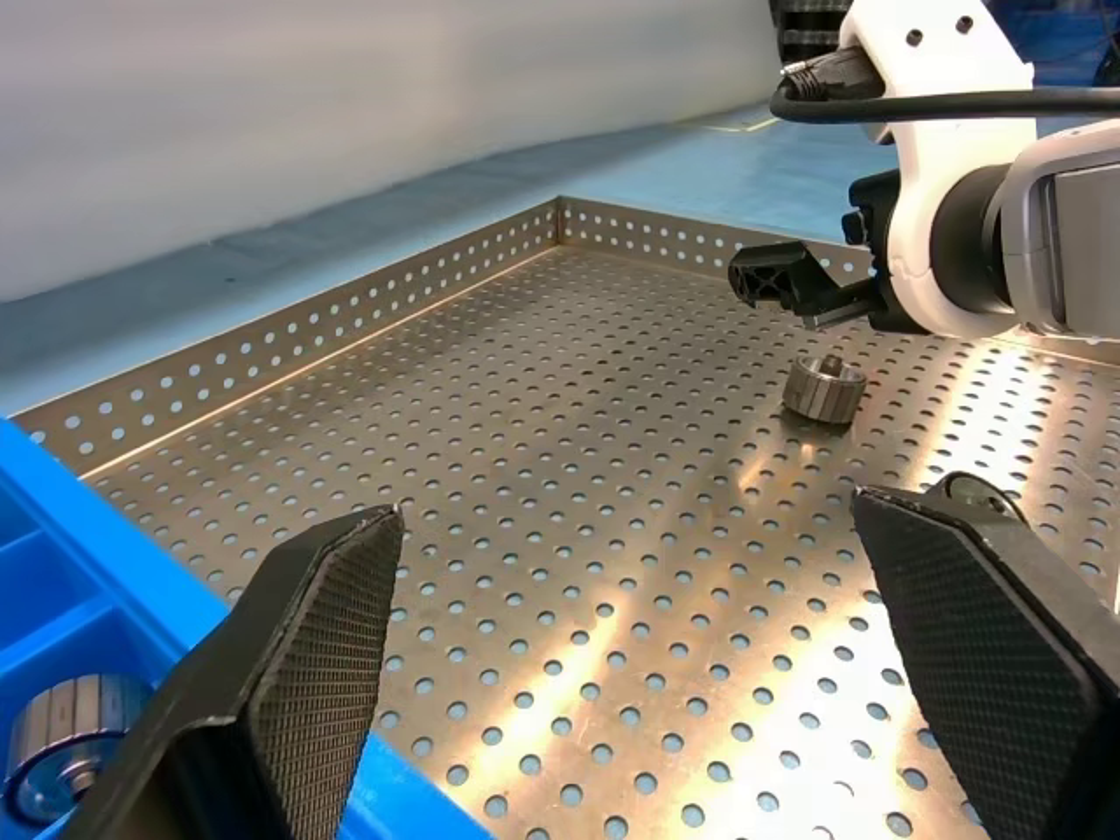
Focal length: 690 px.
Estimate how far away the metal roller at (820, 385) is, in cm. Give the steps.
Physical size ≈ 3.4 cm
Opposite edges: (789, 375), (859, 399)
Size in the image = √((859 - 789)² + (399 - 375)²) = 74 px
Depth = focal length · physical size / size in the image = 690 · 3.4 / 74 = 31.7 cm
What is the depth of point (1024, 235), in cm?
19.0
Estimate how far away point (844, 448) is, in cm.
31.3
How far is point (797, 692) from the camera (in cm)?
21.4
